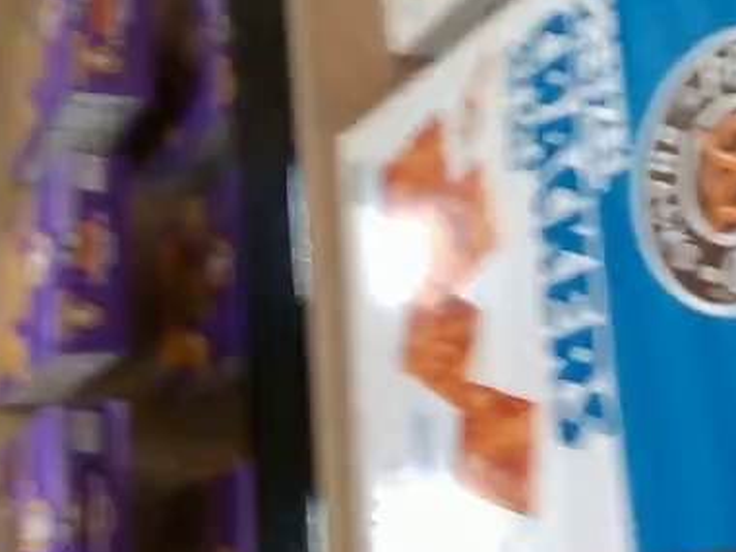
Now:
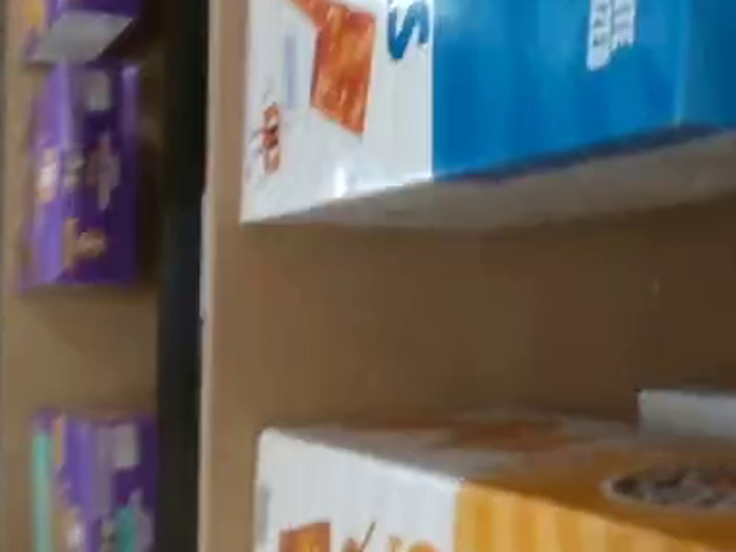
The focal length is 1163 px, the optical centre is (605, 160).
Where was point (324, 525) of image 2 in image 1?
out of view
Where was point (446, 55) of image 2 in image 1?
[640, 448]
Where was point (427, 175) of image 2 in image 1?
out of view
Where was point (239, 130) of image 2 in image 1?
[354, 502]
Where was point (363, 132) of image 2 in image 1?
[534, 513]
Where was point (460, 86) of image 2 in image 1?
[660, 477]
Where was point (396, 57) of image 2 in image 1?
[571, 444]
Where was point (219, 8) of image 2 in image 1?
[328, 385]
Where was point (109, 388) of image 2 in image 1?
out of view
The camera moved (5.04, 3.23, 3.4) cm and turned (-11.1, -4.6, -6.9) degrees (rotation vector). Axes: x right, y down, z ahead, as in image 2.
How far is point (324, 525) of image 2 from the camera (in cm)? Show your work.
Same point in image 1: out of view, so can't triangulate
Depth by eye ≈ 26.5 cm
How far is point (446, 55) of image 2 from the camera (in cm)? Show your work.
Same point in image 1: (640, 448)
Lens distortion: small
With the camera's turn undone = (640, 448) rotated by (11.1, 4.6, 6.9) degrees = (711, 226)
Parallax in x = 711 - 446 = 265 px
Pixels from centre = 711 - 605 = 106 px
Depth = (focal length · move right - pixels from centre · move ahead) / parallax = (1163 · 5.04 - 106 · 3.4) / 265 = (5861.52 - 360.4) / 265 = 5501.12 / 265 = 20.8 cm
